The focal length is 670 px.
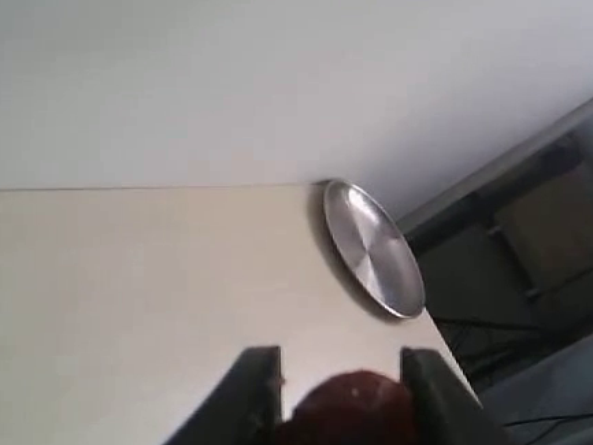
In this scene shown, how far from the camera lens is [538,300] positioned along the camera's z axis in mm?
3889

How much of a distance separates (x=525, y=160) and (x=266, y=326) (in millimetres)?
1024

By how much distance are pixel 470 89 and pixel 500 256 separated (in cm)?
354.3

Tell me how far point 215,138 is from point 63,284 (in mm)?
174

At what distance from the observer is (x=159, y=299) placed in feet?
1.690

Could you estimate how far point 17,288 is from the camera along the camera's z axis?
42.4 centimetres

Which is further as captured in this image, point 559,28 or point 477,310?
point 477,310

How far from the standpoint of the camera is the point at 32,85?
14.48 inches

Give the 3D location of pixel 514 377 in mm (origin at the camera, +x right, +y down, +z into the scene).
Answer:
(782, 556, 2387)

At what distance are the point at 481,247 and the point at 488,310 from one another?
64.1 centimetres

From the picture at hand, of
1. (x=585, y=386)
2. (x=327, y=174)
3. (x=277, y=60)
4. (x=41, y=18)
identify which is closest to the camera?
(x=41, y=18)

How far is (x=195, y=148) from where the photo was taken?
55.5 centimetres

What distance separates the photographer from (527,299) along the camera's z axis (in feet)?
12.963

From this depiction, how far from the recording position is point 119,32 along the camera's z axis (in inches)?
14.27

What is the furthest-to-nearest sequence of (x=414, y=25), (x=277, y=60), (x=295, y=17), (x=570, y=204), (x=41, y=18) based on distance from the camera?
(x=570, y=204), (x=414, y=25), (x=277, y=60), (x=295, y=17), (x=41, y=18)

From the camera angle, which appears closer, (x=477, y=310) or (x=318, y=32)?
(x=318, y=32)

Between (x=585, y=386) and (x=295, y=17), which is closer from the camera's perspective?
(x=295, y=17)

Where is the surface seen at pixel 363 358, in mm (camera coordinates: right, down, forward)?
(71, 143, 707)

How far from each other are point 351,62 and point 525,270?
3.598 meters

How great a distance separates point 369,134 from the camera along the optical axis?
0.785 m

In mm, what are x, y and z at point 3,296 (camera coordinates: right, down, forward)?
(-173, 44, 414)

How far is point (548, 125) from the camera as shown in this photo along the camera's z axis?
1.416m

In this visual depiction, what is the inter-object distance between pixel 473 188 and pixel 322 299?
0.860 m
